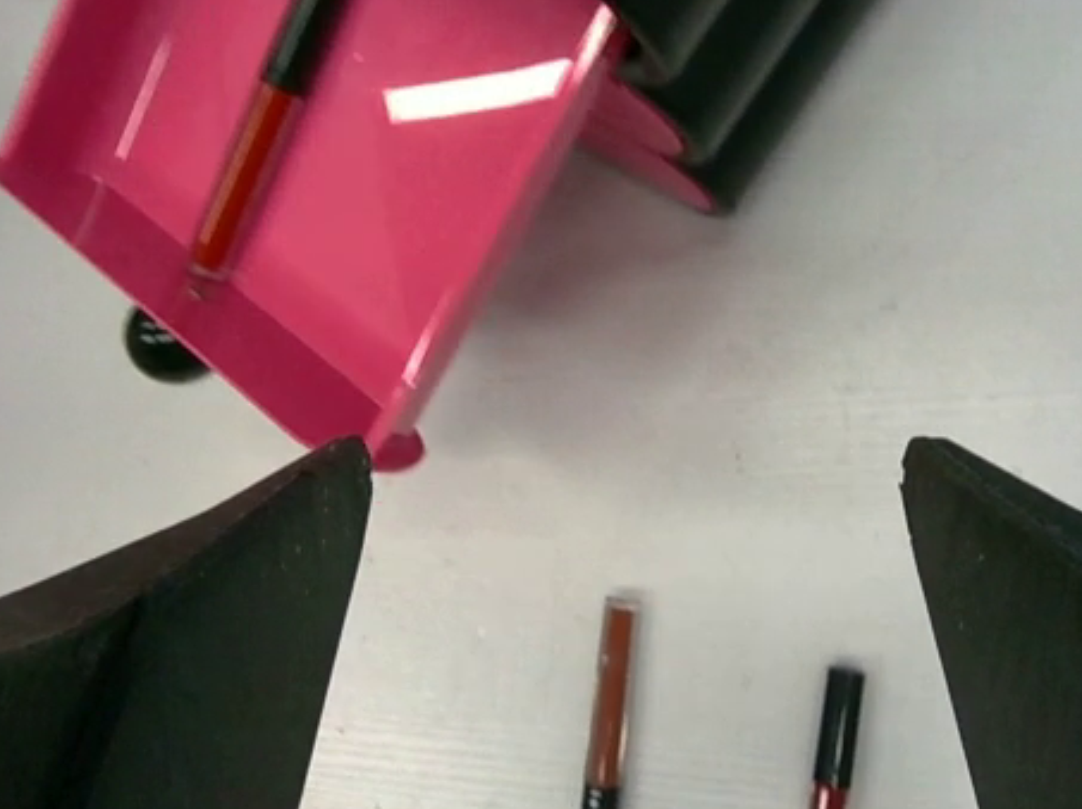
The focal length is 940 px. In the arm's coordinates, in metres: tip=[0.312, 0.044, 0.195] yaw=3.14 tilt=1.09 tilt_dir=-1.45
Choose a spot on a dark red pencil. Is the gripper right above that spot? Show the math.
Dark red pencil: at (846, 681)
Where the gripper would land: (765, 510)
Offset right in the image ≈ 0.026 m
Offset up in the image ≈ -0.059 m
Image right, in the arm's axes = (cos(yaw), sin(yaw)) = (cos(3.14), sin(3.14)) = (-1.000, 0.002)
Image up, in the arm's axes = (-sin(yaw), cos(yaw)) = (-0.002, -1.000)
Move = offset right × image right + offset up × image up = 0.026 × (-1.000, 0.002) + (-0.059) × (-0.002, -1.000) = (-0.026, 0.059) m
Target = tip + move = (0.312, 0.044) + (-0.026, 0.059) = (0.286, 0.103) m
Distance to move = √((-0.026)² + 0.059²) = 0.064 m
Lined up (within 0.02 m)? 0.064 ≥ 0.02, so no
